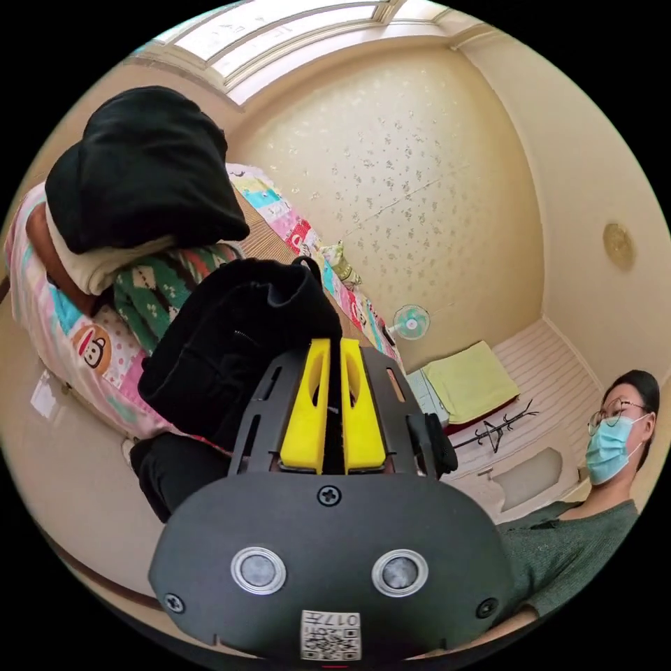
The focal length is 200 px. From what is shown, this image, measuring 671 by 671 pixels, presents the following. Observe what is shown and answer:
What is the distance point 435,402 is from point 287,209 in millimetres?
2684

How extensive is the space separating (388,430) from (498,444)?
2.92m

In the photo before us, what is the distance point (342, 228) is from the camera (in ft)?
5.27

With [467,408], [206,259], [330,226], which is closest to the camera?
[206,259]

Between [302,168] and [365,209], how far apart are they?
2.124 feet

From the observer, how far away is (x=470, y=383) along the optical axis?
227.9cm

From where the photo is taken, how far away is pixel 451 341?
2545mm

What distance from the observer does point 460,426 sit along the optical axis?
2258 mm

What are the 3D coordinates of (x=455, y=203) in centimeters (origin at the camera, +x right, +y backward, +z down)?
(109.6, -135.9, -129.0)

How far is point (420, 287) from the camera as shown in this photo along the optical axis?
6.594 feet

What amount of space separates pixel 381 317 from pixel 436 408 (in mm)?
1368

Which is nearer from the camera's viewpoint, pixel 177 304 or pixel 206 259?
pixel 177 304

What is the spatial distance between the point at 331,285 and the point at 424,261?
3.697 ft

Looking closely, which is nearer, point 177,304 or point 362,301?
point 177,304

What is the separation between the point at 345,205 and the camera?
4.788 ft

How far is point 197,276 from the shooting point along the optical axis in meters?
0.25

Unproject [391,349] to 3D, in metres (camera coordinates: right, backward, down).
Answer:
(0.547, -1.933, 0.069)

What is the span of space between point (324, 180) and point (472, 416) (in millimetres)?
2980

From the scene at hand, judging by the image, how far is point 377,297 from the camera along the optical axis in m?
2.10

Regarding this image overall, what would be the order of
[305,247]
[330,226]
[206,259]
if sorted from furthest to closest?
[330,226] > [305,247] > [206,259]

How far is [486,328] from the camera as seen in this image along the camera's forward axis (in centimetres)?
237.9

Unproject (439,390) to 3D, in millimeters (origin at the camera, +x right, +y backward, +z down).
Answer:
(1385, -2409, 647)

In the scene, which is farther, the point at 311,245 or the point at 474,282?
the point at 474,282
